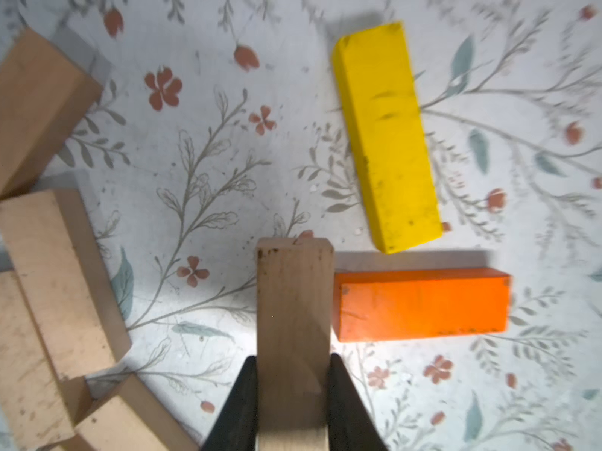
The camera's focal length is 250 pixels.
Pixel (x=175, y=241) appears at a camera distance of 4.6 inches.
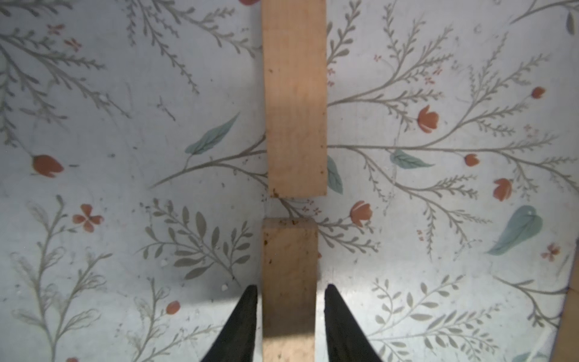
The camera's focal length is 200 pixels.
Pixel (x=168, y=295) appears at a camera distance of 3.9 inches.
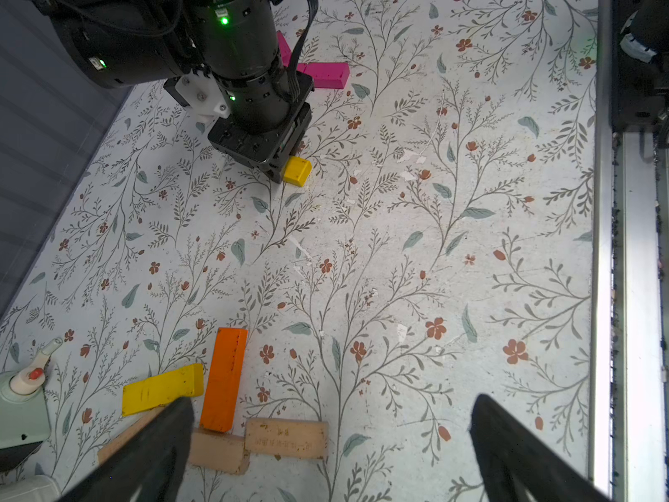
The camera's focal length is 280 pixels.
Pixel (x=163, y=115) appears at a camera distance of 18.3 inches.
